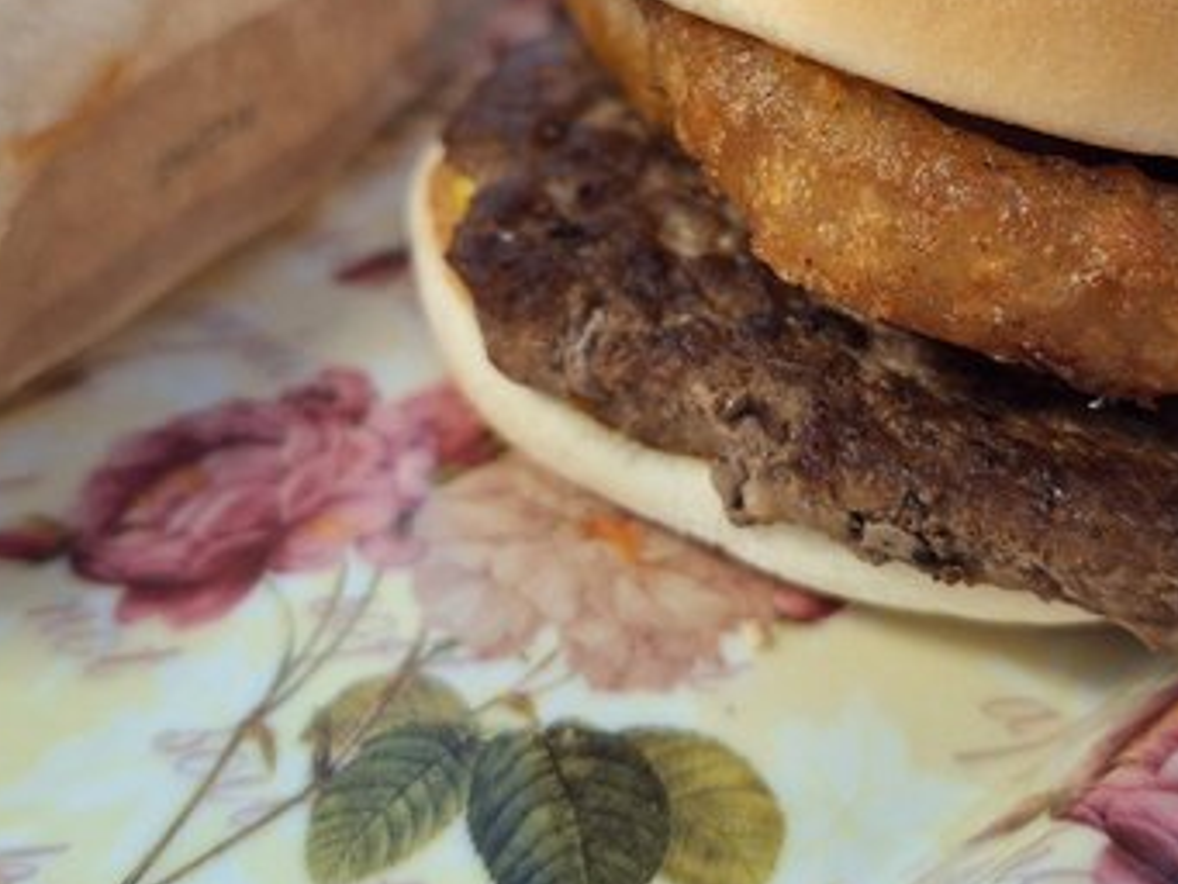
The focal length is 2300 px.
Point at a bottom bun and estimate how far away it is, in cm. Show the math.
Position in the image: (671, 474)
Edge pixels: (423, 302), (1100, 619)
Apparent size = √((1100 − 423)² + (619 − 302)²) = 748 px
Physical size ≈ 7.0 cm
Depth = focal length × physical size / apparent size = 2300 × 7.0 / 748 = 21.5 cm
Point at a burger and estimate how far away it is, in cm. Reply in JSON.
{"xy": [1065, 115], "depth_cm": 18.8}
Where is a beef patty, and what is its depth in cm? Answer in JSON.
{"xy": [1027, 443], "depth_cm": 19.9}
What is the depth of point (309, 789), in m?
0.20
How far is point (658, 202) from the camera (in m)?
0.23
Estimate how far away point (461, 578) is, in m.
0.22
